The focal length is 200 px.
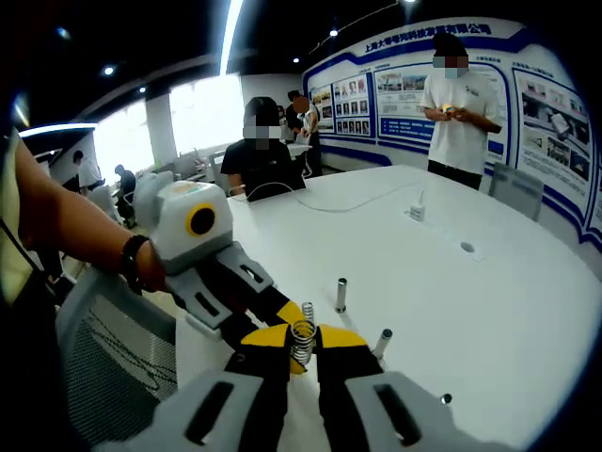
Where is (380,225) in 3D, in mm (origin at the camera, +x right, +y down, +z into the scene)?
(188, -18, 465)

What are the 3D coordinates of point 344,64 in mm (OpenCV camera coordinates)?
(709, -2960, 2500)

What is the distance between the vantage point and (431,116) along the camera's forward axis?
2.811ft

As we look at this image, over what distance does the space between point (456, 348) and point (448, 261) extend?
0.653 feet

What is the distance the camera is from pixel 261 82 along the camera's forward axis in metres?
3.676

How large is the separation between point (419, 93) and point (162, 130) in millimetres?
4851

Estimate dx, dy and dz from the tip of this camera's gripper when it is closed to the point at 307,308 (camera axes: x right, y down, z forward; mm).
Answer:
(0, 48, 148)

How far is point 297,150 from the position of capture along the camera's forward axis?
2203mm

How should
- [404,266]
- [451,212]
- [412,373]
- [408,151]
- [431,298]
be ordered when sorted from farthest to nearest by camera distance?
[408,151], [451,212], [404,266], [431,298], [412,373]

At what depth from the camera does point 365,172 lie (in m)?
0.914

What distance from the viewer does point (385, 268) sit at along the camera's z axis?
0.334m

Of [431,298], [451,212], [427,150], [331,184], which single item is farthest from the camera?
[427,150]

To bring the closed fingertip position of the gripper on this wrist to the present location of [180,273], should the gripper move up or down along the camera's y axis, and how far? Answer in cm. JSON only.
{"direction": "up", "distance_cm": 2.7}

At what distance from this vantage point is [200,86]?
3.105 m

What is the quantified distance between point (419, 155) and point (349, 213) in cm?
225.3

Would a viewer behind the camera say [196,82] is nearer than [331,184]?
No

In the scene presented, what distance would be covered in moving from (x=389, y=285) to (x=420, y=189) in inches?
22.33

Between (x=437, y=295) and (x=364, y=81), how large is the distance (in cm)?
330.7

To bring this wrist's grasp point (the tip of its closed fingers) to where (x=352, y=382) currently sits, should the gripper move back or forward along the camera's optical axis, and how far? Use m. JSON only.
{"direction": "back", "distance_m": 0.073}

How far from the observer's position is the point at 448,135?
2.716 feet

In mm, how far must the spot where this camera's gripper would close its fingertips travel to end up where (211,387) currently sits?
89

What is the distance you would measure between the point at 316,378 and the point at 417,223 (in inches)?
17.28

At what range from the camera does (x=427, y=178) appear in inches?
32.20

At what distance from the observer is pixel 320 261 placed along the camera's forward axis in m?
0.371

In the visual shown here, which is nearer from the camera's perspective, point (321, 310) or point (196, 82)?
point (321, 310)

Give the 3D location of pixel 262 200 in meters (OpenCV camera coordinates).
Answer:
(-0.149, -0.117, 0.695)

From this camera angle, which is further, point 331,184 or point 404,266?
point 331,184
